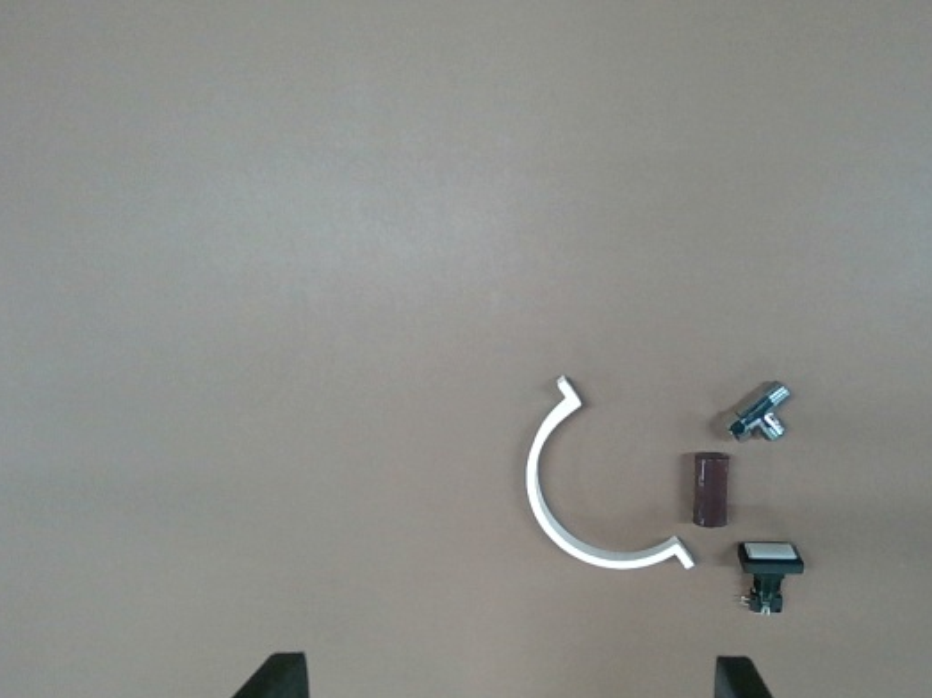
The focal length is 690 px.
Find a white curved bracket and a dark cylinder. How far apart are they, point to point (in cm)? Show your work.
White curved bracket: pixel (674, 547), depth ≈ 60.0 cm
Dark cylinder: pixel (710, 511), depth ≈ 58.9 cm
Gap in the image plane ≈ 4.3 cm
Depth gap = 60.0 - 58.9 = 1.1 cm
Distance = sqrt(gap in the image plane^2 + depth gap^2) = sqrt(4.3^2 + 1.1^2) = 4.4 cm
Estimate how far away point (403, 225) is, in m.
0.587
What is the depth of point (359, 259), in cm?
59.5
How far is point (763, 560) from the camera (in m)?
0.588
